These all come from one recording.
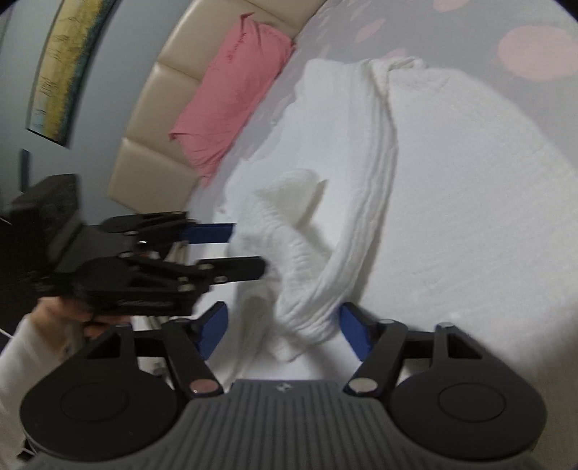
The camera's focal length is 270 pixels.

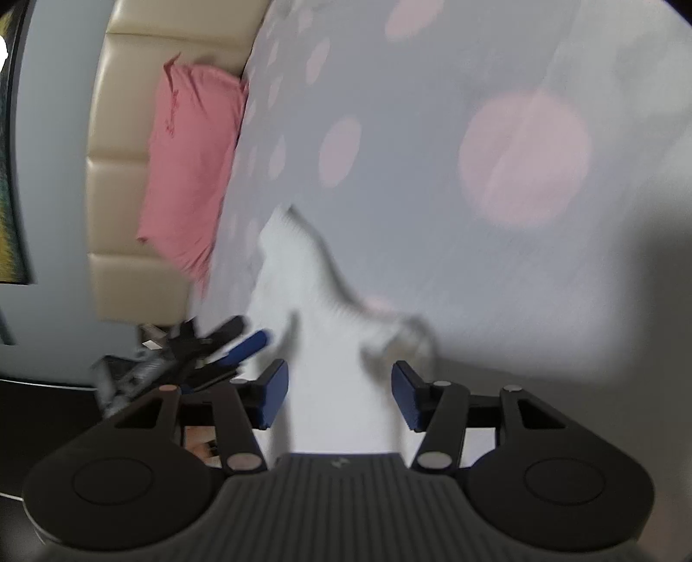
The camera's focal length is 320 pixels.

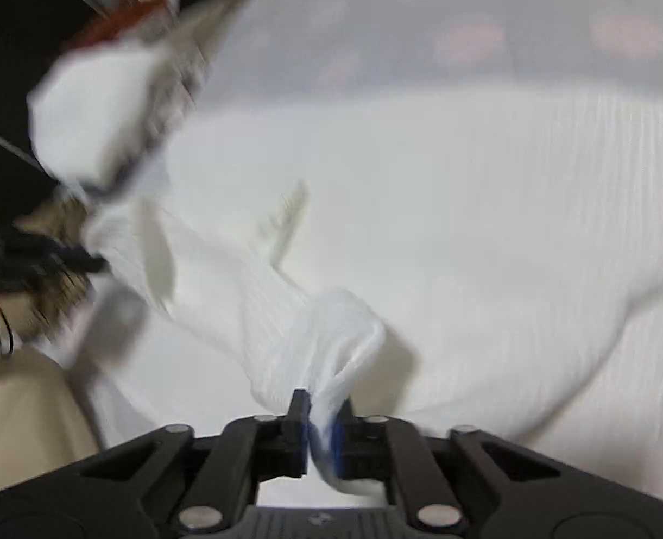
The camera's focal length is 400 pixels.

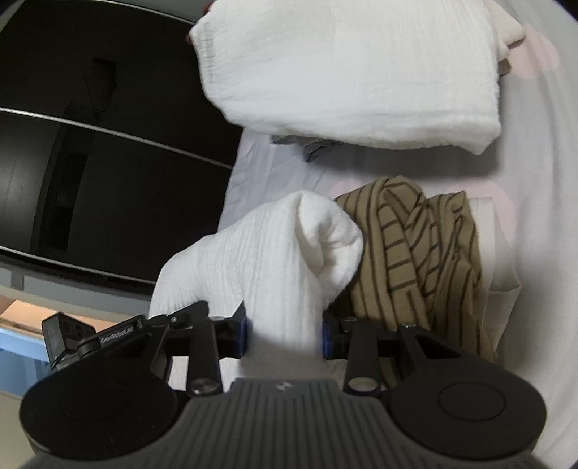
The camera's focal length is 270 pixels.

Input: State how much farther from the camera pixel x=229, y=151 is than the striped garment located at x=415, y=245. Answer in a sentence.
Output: The depth offset of pixel x=229, y=151 relative to the striped garment located at x=415, y=245 is 1.263 metres.
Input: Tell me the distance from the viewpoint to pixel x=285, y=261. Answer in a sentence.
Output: Along the camera's viewing axis, pixel x=285, y=261 is 0.115 metres out.
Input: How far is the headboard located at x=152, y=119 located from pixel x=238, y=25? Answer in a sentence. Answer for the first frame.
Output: From the headboard located at x=152, y=119 to pixel x=238, y=25 it is 0.678 metres.
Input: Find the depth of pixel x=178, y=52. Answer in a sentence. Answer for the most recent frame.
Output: The camera sees pixel x=178, y=52 at a depth of 1.182 metres.
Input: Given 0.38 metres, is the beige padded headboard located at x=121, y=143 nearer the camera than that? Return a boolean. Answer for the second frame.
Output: False
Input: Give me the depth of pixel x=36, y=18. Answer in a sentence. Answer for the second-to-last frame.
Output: By my estimate, pixel x=36, y=18 is 1.274 metres from the camera.
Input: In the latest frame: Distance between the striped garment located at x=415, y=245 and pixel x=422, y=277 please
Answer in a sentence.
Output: Between the striped garment located at x=415, y=245 and pixel x=422, y=277, the distance is 0.021 metres.
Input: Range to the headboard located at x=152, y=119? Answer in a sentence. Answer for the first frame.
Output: The z-distance from the camera to the headboard located at x=152, y=119 is 1.217 metres.
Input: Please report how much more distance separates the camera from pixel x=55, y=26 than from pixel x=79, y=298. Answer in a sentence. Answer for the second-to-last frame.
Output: The camera's distance to pixel x=55, y=26 is greater than its distance to pixel x=79, y=298 by 0.822 metres.
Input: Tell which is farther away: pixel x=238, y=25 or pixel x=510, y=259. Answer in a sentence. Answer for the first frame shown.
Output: In terms of distance to the camera, between pixel x=238, y=25 and pixel x=510, y=259 the larger belongs to pixel x=238, y=25.
